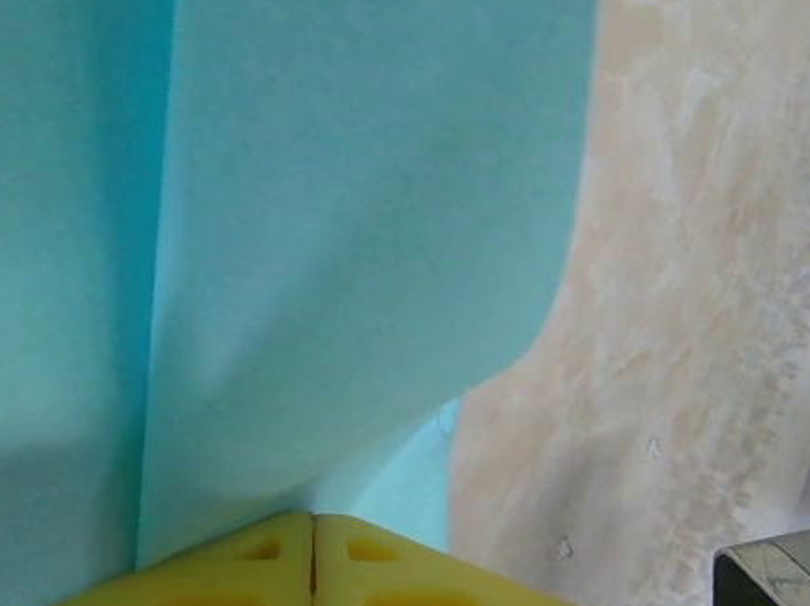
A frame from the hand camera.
If I wanted my jaws lined up with the paper located at x=360, y=163, how far would I slide sideways in millimeters? Roughly is fine. Reply in plain English.

The arm's lateral step to align the jaws with the paper located at x=360, y=163 is 5 mm right.

Check the wrist cam and decide if the hand goes up or down to aim at the paper located at x=360, y=163. Reply in plain English.

To be aimed dead at the paper located at x=360, y=163, I should move in my camera view up.

